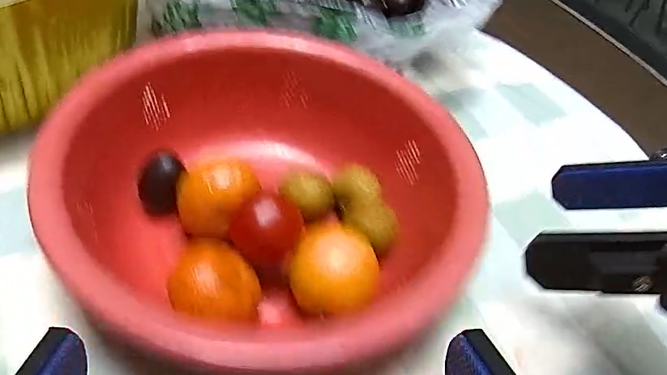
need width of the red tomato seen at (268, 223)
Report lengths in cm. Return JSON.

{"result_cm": 2.7}

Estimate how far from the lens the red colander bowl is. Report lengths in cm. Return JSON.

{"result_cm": 28.6}

